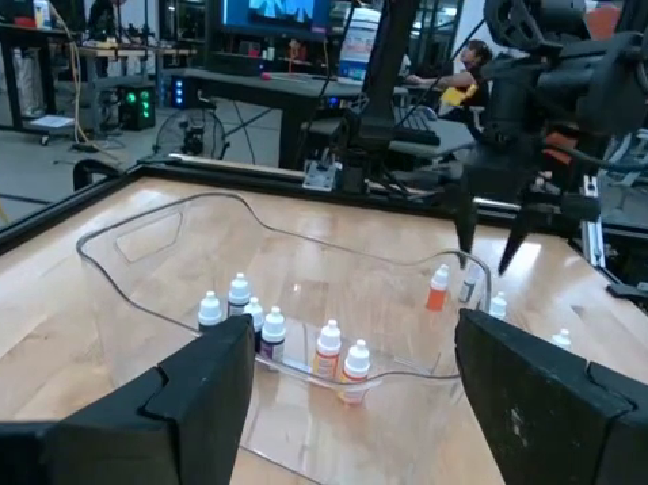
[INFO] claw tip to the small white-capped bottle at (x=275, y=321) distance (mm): 240
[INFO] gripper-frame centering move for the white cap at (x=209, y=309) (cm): left: 10.0 / down: 12.8
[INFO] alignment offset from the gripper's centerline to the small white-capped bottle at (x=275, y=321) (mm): left: 39 / down: 117
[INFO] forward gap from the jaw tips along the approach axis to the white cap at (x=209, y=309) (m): 0.245
